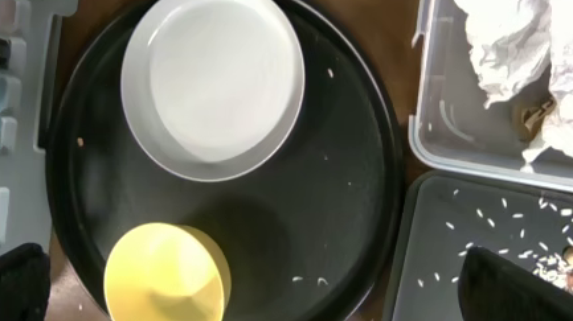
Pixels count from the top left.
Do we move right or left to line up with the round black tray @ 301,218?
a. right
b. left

a.

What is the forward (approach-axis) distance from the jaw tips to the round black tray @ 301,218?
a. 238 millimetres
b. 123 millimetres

a.

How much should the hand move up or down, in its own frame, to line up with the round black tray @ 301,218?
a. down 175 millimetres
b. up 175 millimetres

a.

